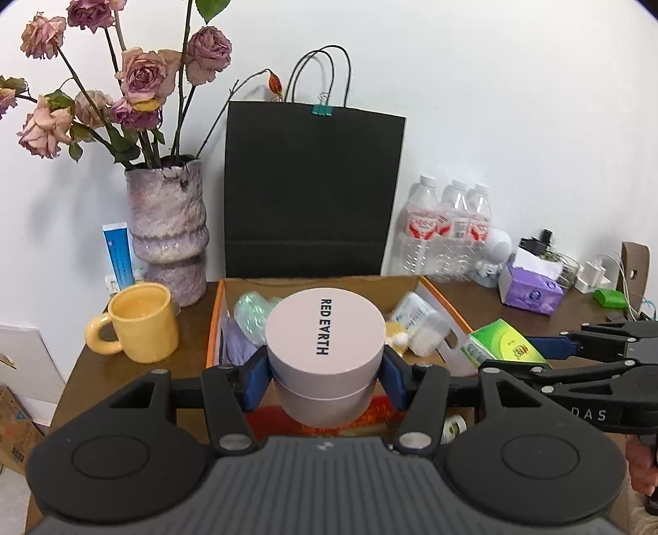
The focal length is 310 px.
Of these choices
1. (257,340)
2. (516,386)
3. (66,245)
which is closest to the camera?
(516,386)

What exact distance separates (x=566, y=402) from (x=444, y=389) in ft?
0.298

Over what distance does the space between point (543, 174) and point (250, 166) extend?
71.7 centimetres

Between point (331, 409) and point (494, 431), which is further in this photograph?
point (331, 409)

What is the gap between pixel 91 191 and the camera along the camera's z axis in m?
0.445

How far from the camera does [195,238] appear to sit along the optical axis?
0.444m

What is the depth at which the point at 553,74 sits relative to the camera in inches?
18.82

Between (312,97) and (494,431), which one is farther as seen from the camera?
(312,97)

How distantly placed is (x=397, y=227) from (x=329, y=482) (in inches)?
23.79

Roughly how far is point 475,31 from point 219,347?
0.729m

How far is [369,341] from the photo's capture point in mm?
124

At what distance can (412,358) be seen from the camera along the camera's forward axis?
42.1 centimetres

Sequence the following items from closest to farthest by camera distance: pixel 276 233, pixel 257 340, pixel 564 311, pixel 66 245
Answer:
pixel 257 340 → pixel 276 233 → pixel 66 245 → pixel 564 311

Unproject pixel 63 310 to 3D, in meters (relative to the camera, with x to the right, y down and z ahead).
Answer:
(-0.637, 0.082, 0.538)

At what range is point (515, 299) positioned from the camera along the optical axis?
567 mm

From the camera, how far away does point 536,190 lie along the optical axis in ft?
2.102

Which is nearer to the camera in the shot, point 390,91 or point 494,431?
point 494,431

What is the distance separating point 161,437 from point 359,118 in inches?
16.84

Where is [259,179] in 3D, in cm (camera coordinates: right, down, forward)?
(-9.2, -13.4, 40.0)

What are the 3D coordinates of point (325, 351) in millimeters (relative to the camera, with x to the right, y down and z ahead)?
(-1, 29, 120)

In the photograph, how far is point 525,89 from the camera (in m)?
0.499

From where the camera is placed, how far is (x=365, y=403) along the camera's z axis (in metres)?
0.134

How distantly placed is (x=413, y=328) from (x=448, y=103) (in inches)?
17.23
